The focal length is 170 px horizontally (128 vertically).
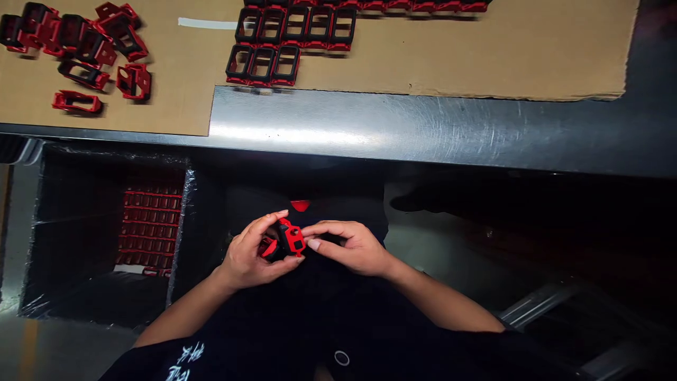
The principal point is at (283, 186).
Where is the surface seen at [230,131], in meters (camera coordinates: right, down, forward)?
(-0.079, -0.110, 0.250)

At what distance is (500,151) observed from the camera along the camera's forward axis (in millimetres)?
232

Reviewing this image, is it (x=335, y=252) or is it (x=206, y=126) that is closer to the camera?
(x=335, y=252)

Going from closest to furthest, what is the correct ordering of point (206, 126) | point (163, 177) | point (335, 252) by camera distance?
1. point (335, 252)
2. point (206, 126)
3. point (163, 177)

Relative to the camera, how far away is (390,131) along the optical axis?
0.778 feet

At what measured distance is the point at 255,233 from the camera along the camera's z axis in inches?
7.94

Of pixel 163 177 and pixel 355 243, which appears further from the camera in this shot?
pixel 163 177

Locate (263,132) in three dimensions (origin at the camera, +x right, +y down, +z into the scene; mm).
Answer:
(-29, -106, 247)

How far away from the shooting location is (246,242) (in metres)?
0.202

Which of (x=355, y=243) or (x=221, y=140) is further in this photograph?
(x=221, y=140)

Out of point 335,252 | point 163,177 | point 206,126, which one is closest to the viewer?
point 335,252

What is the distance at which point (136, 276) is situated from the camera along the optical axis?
1.900ft

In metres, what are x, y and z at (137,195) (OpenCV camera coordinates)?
(-0.509, 0.042, 0.584)

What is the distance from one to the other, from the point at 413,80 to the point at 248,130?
247 millimetres

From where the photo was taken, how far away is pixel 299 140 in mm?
244

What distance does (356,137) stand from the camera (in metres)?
0.240

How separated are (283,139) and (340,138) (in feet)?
0.272

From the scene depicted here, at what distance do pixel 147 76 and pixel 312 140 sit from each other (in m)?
0.265

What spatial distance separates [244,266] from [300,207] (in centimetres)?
35.1

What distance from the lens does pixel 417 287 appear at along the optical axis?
20.9 centimetres

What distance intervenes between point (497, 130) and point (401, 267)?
28.1 cm

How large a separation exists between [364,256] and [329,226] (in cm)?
5.5

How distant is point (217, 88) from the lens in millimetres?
248
